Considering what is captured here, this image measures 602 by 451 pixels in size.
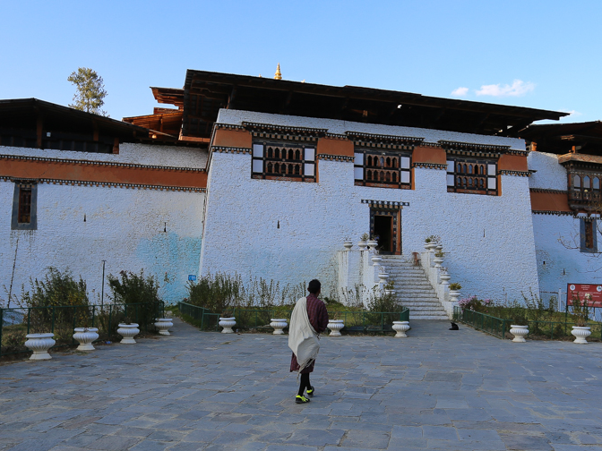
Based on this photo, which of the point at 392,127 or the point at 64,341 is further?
the point at 392,127

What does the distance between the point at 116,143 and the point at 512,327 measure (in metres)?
16.1

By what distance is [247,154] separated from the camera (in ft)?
61.2

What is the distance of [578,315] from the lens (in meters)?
15.5

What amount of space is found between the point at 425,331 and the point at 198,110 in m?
13.0

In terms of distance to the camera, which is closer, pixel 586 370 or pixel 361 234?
pixel 586 370

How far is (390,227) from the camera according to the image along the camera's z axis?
812 inches

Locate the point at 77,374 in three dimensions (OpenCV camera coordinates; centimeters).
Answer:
(-330, 220, 735)

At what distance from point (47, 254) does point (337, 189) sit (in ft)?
37.1

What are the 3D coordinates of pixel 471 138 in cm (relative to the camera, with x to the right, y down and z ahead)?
(719, -368, 2090)

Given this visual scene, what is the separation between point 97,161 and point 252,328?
35.7ft

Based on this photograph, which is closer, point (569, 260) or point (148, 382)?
point (148, 382)

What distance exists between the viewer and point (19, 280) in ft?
60.4

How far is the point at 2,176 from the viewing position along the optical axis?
1861cm

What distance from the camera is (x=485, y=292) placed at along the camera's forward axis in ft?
65.3

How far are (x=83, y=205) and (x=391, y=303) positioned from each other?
12.8m

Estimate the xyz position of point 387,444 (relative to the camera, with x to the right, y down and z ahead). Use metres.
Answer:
(0.77, 1.96, 4.44)

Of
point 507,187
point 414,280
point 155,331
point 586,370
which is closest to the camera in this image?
point 586,370

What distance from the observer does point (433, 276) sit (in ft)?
57.0

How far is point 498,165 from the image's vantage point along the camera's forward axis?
2106 cm

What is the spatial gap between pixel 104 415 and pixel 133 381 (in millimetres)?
1740

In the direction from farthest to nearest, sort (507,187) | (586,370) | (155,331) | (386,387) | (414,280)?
(507,187), (414,280), (155,331), (586,370), (386,387)

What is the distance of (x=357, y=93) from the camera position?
18613 mm
